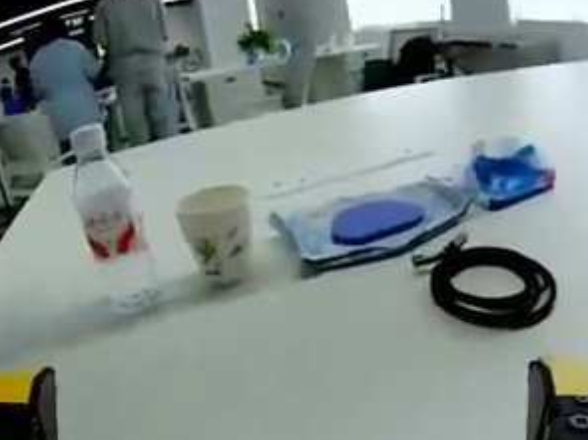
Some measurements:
Q1. Does the paper cup stay within the width that fits between gripper fingers opened to 0.14 metres? (yes/no)
A1. yes

Q2. Where the paper cup is the reference, is the bottle right or left of it in the photo?
A2. left

